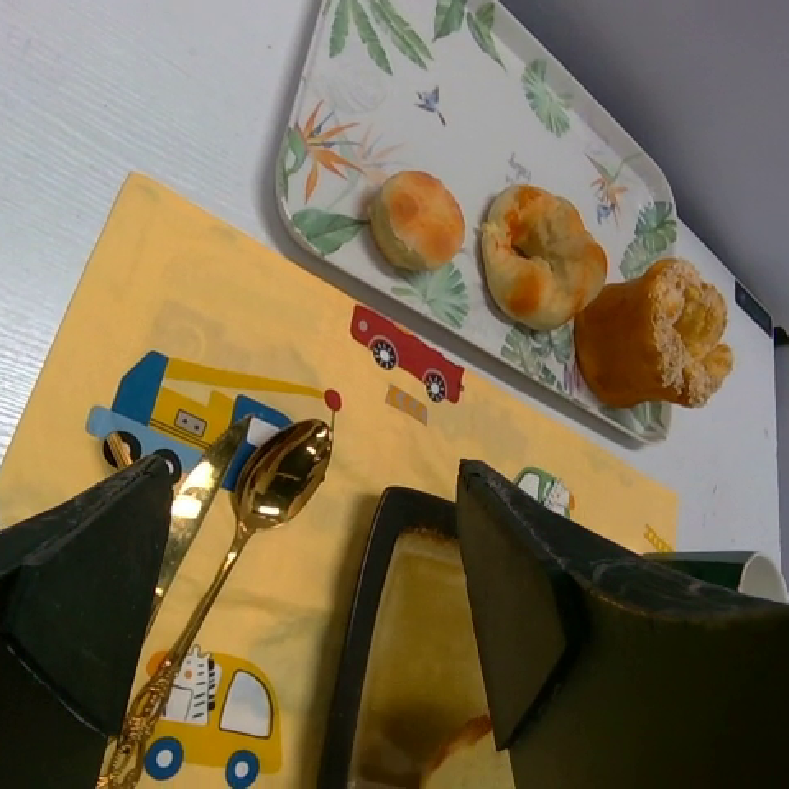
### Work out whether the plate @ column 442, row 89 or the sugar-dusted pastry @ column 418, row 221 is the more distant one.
the plate

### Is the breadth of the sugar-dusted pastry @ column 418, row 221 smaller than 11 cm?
yep

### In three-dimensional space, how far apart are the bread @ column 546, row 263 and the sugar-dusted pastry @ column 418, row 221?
13.3 cm

